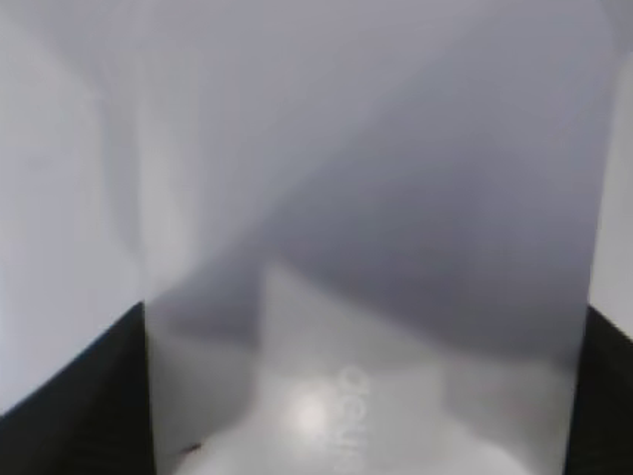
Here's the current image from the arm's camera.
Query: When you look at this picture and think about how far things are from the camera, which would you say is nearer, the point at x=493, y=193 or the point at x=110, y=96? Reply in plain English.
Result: The point at x=493, y=193 is closer.
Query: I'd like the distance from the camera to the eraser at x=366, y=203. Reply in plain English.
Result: The eraser at x=366, y=203 sits about 0.095 m away.
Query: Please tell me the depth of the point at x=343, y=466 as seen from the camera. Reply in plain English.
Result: Approximately 0.105 m.
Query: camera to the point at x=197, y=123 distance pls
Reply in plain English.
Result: The depth is 0.095 m.
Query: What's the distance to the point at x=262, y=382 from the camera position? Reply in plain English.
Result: The camera is 0.103 m from the point at x=262, y=382.
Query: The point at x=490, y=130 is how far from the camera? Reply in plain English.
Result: It's about 0.092 m away.
